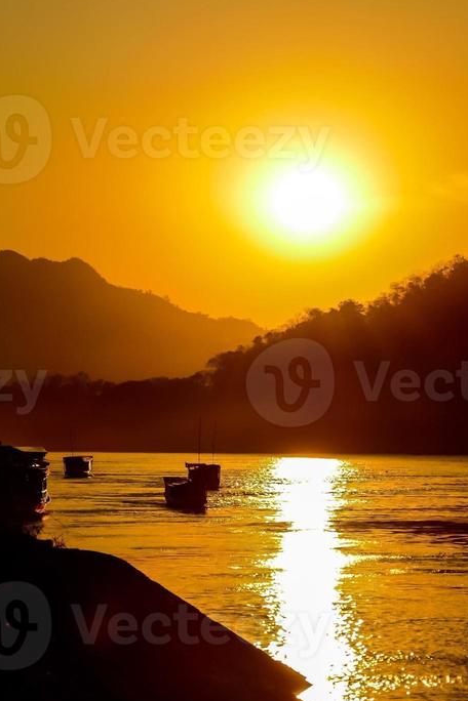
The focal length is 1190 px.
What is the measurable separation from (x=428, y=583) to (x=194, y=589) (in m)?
11.1

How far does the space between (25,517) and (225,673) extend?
2314 inches

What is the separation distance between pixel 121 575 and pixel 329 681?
9182mm

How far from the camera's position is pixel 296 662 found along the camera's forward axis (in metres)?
32.1

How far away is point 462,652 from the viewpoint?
3360 cm

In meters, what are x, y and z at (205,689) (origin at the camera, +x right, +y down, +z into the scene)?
(-0.48, 5.86, 20.34)

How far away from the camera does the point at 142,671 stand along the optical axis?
2017 cm

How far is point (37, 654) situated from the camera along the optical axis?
20.1 metres

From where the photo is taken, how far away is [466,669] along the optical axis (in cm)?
3080

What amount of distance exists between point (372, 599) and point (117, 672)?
93.0ft

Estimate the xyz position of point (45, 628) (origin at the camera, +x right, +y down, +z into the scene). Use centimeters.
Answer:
(-333, 494, 2083)

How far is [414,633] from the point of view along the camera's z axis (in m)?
37.7

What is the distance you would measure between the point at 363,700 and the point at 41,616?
9512mm

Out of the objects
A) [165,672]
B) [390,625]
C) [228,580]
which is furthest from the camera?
[228,580]

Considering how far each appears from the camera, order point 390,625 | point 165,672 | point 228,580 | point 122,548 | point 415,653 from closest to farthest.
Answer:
point 165,672
point 415,653
point 390,625
point 228,580
point 122,548

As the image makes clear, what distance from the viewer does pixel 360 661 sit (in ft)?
106

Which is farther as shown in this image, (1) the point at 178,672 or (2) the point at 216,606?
(2) the point at 216,606

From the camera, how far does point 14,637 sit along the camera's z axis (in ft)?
66.6

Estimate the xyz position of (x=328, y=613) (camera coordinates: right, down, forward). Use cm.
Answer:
(340, 944, 4243)

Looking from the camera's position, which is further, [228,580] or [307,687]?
[228,580]

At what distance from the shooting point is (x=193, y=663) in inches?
807

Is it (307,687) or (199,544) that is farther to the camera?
(199,544)

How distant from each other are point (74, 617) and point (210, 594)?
25.0m
